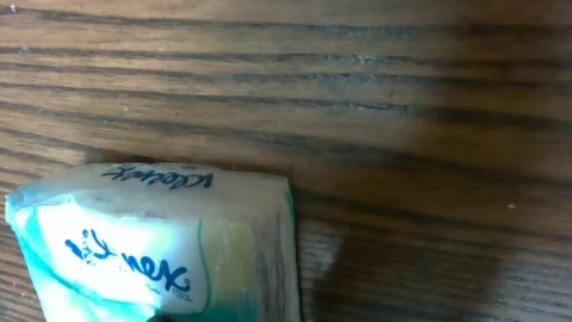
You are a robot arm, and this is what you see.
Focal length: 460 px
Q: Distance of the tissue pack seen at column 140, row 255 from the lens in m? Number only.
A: 0.082
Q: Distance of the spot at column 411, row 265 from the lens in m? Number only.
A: 0.090
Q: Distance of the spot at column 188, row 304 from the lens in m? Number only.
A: 0.082
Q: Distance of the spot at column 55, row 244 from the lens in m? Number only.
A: 0.090
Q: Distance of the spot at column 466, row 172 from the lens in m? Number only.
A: 0.080
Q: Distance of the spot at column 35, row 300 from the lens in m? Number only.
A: 0.132
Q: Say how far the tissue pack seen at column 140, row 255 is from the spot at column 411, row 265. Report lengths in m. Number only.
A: 0.052
